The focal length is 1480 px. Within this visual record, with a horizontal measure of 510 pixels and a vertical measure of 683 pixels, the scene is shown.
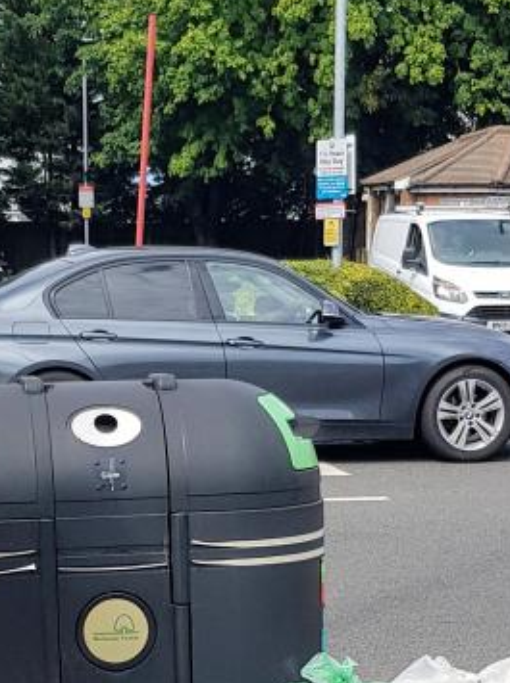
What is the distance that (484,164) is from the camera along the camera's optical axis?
32.5m

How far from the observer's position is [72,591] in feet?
12.7

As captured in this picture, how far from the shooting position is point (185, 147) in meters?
39.4

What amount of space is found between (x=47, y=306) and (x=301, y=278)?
1.88 m

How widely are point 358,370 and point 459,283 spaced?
10.0m

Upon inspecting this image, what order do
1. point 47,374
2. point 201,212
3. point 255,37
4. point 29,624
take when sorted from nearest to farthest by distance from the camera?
point 29,624 → point 47,374 → point 255,37 → point 201,212

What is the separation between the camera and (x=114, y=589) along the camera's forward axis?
153 inches

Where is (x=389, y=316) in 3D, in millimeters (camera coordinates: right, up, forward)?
(1024, 189, 11307)

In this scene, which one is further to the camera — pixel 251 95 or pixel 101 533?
pixel 251 95

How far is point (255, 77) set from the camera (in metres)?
37.4

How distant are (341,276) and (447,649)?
36.5 feet

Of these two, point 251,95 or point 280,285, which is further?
point 251,95

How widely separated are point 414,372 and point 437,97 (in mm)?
29940

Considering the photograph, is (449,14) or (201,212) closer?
(449,14)

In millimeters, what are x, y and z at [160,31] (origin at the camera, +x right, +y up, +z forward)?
(-2405, 7882, 37841)

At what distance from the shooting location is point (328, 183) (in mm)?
20274

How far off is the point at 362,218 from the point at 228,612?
40157mm

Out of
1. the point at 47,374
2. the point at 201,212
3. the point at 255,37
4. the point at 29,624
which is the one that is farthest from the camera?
the point at 201,212

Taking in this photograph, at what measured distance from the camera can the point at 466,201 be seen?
1252 inches

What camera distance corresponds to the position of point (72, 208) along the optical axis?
171ft

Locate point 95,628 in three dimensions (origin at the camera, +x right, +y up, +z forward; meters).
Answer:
(-0.42, -0.76, 3.90)

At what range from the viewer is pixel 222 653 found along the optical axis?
3928 millimetres

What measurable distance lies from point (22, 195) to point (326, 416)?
144ft
